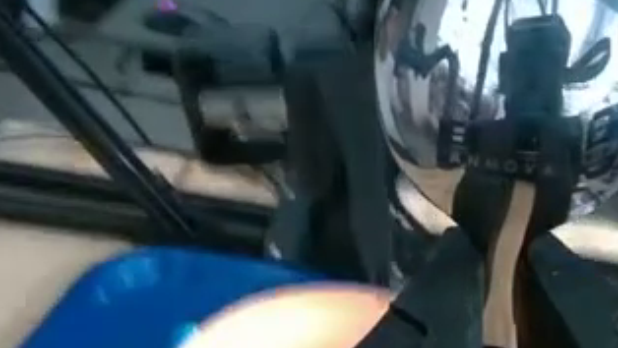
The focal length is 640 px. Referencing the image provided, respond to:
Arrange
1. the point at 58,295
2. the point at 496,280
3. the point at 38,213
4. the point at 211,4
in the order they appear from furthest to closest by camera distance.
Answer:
the point at 211,4
the point at 38,213
the point at 58,295
the point at 496,280

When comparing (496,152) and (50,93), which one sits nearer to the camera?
(496,152)

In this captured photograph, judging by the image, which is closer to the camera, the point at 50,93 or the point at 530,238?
the point at 530,238

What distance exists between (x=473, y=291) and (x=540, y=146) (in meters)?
0.03

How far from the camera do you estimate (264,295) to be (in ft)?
1.60

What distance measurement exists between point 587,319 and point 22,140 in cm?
69.7

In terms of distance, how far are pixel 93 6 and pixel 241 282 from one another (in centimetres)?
329.8

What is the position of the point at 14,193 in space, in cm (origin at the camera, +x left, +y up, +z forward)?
(24.5, -1.5, 60.2)

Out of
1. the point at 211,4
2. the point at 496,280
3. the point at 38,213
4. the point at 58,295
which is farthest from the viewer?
the point at 211,4

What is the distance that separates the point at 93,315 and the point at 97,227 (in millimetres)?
117

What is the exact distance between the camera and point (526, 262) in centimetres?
8.6

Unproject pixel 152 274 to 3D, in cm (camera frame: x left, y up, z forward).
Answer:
(11.7, -7.7, 53.1)

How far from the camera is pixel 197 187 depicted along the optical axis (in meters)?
0.67

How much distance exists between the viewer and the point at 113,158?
1.849 feet

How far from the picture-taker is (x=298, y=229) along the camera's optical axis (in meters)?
0.59

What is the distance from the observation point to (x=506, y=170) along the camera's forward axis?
0.296ft

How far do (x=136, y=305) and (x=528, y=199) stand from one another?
1.490ft

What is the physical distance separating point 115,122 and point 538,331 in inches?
22.02

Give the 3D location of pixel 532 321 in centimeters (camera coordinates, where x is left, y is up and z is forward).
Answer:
(-2.7, -1.8, 7.4)

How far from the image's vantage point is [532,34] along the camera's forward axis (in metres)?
0.09

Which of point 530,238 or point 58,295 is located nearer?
point 530,238

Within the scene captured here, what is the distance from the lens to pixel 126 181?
1.884 ft

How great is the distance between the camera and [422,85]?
9.8 centimetres
